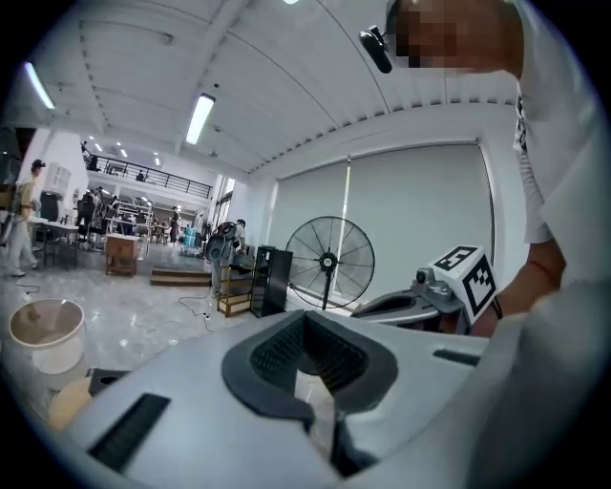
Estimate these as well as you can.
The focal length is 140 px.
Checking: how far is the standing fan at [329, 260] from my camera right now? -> ~1.23m.
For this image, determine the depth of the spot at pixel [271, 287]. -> ~1.97m.
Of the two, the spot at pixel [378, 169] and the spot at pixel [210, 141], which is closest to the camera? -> The spot at pixel [378, 169].
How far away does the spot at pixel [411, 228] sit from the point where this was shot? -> ~1.41m.
